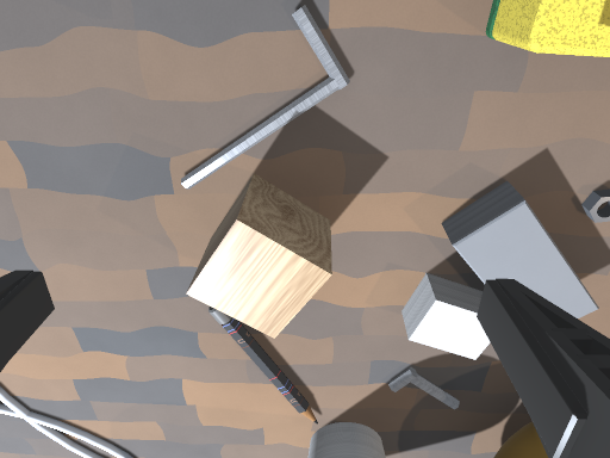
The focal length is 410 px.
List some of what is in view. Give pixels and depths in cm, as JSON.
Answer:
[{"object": "block", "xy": [265, 259], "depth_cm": 15.7}, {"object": "box", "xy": [516, 249], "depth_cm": 17.7}, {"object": "nut", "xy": [595, 203], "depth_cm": 18.0}, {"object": "hex key", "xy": [288, 111], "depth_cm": 16.6}, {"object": "pencil", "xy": [263, 361], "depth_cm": 23.7}]

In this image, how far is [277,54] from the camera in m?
0.160

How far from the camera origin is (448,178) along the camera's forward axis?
18.3 centimetres

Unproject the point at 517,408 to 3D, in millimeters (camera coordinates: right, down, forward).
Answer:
(136, 115, 262)

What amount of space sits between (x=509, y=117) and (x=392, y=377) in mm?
163

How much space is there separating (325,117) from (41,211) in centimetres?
14.6

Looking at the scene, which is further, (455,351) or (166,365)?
(166,365)

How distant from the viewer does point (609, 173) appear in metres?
0.179

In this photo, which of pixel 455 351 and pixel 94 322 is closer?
pixel 455 351

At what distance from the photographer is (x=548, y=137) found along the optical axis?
0.565 ft

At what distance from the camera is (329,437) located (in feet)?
0.883

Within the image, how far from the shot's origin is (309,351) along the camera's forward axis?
0.243 metres

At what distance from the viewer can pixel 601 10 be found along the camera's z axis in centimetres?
11.3

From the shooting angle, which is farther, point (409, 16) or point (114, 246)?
point (114, 246)

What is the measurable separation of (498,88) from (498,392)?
0.617 feet

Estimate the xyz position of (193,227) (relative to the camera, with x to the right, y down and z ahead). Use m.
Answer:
(-0.055, -0.001, 0.202)

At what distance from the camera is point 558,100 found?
0.539 ft

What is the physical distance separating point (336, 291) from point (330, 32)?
0.412 ft
